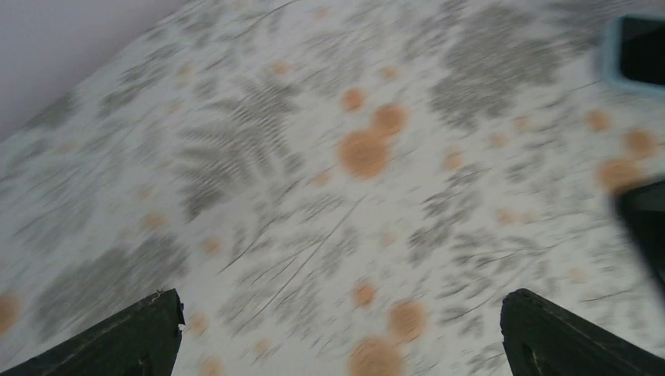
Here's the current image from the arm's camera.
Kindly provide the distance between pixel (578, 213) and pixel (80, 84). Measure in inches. I get 18.9 in.
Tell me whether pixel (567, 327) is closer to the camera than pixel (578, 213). Yes
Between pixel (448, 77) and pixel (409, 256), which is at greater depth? The more distant is pixel (448, 77).
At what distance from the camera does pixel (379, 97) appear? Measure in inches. Pixel (379, 97) sits about 12.6 in away.
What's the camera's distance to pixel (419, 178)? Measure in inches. That's 11.6 in.
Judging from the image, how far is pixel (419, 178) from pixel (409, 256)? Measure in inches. Roughly 2.7 in.
